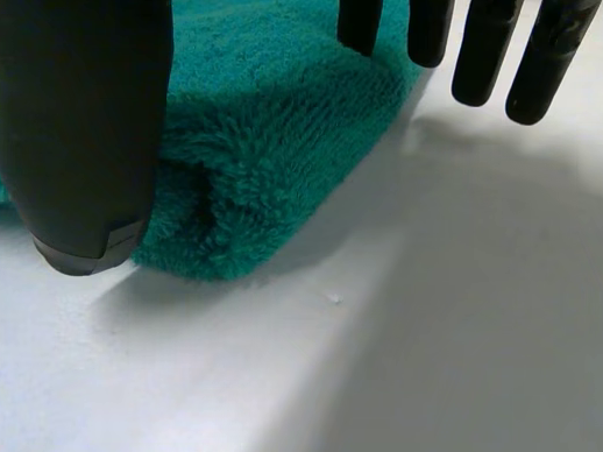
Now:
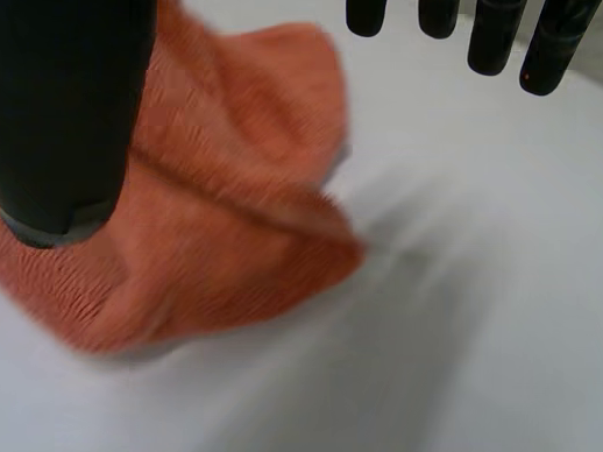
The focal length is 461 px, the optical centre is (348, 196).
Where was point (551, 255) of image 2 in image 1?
out of view
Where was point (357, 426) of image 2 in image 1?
out of view
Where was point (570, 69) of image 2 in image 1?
out of view
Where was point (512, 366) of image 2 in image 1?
out of view
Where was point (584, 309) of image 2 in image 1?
out of view
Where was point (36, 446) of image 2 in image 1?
out of view
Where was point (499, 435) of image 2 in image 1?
out of view
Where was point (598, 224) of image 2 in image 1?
out of view
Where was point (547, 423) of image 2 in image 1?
out of view
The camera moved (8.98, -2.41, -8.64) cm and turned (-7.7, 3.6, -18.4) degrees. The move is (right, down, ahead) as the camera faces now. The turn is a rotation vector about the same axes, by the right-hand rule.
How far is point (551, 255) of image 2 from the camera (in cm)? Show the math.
Match in image 1: out of view, so can't triangulate
Estimated depth ≈ 28.7 cm
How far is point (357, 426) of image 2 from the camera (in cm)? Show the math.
Match in image 1: out of view, so can't triangulate
Estimated depth ≈ 17.3 cm
